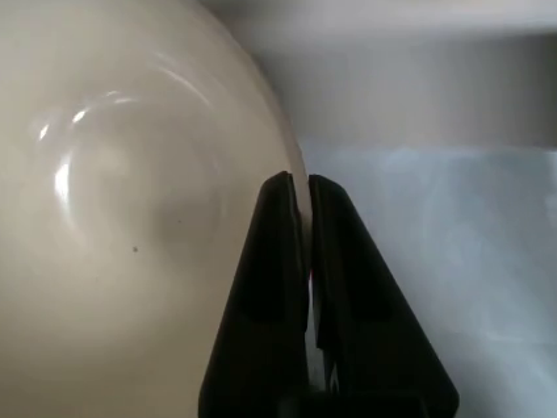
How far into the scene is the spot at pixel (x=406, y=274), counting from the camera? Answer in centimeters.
around 63.1 centimeters
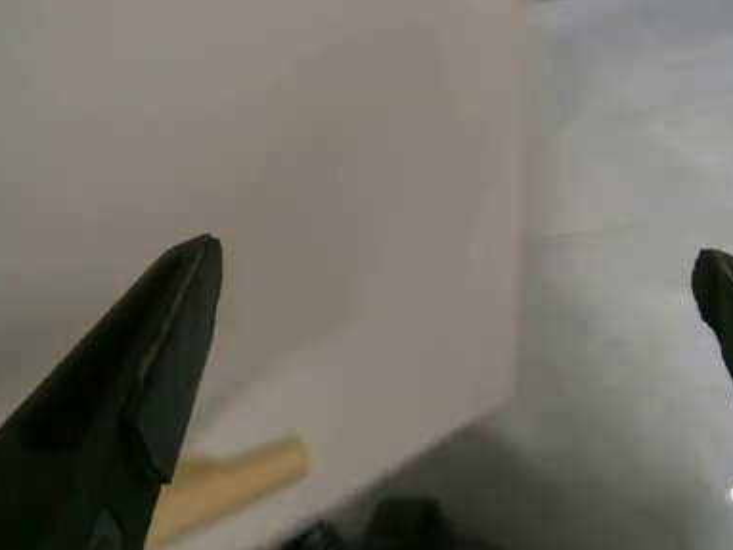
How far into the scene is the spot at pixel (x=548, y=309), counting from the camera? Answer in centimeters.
around 68.4 centimeters
